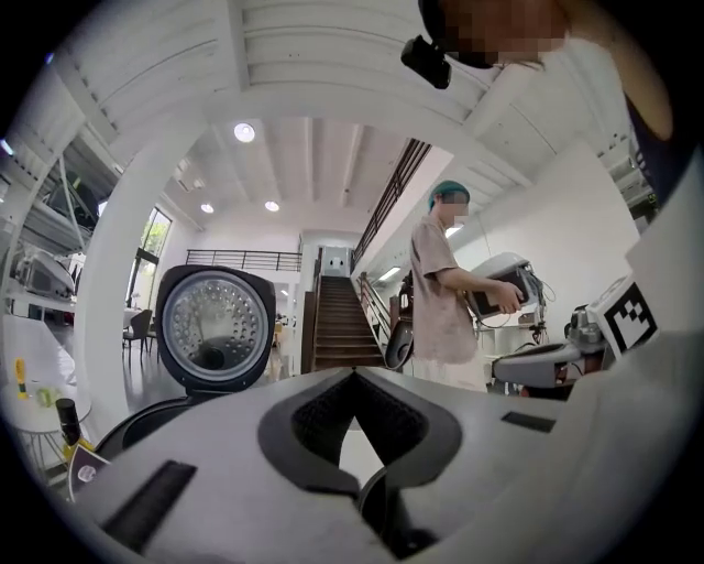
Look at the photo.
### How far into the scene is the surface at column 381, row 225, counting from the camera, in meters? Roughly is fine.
approximately 3.50m

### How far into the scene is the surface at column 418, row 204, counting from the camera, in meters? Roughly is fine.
approximately 2.00m

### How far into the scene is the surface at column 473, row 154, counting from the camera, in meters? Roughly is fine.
approximately 1.11m

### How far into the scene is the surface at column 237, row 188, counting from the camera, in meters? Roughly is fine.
approximately 4.72m

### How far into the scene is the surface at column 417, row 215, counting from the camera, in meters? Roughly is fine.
approximately 2.24m

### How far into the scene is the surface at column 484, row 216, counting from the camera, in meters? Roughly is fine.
approximately 2.13m

